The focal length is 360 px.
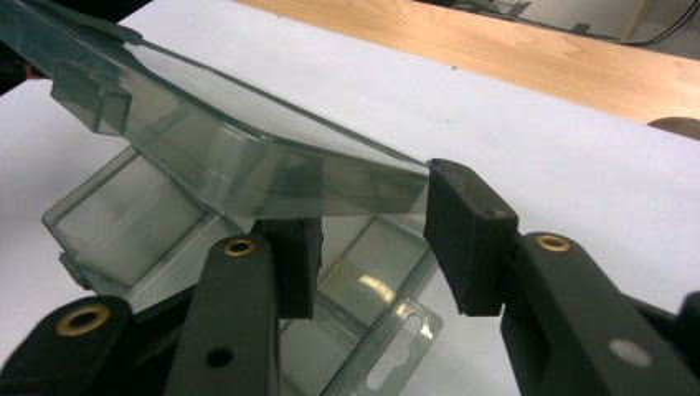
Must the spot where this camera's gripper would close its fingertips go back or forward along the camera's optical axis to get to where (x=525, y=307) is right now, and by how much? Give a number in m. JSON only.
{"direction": "back", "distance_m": 0.041}

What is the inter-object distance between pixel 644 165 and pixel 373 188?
7.46 inches

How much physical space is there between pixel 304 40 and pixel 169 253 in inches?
8.78

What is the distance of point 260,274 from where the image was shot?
0.067m

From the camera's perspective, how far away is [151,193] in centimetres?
19.9

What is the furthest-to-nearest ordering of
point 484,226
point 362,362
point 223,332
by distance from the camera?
1. point 362,362
2. point 484,226
3. point 223,332

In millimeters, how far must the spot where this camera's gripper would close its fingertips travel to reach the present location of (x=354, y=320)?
86

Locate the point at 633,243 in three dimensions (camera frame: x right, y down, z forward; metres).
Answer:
(0.139, 0.022, 0.174)

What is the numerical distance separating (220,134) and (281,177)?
1.3cm

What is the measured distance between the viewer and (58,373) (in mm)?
47

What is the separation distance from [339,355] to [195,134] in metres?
0.139

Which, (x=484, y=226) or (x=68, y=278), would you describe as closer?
(x=484, y=226)

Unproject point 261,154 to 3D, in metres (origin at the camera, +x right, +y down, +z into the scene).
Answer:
(-0.016, -0.008, 0.064)

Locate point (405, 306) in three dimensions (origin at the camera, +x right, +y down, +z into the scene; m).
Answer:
(0.023, 0.043, 0.144)

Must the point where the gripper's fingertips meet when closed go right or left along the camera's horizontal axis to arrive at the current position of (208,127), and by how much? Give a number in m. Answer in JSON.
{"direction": "left", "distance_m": 0.035}

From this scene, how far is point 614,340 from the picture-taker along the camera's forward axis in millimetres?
51

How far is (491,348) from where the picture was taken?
163 mm

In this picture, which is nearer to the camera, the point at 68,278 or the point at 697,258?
the point at 697,258

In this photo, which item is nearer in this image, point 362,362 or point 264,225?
point 264,225

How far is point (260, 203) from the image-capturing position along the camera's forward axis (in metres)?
0.068

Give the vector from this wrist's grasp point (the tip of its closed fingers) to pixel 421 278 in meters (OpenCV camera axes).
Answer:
(0.022, 0.025, 0.040)

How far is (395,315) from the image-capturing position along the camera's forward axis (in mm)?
142

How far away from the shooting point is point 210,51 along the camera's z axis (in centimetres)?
35.6

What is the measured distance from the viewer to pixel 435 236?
102 mm

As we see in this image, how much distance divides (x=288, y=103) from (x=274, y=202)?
0.751ft

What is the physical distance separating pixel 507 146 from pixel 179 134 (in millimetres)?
201

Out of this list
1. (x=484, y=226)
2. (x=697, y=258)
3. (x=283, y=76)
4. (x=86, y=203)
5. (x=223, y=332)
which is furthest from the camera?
(x=283, y=76)
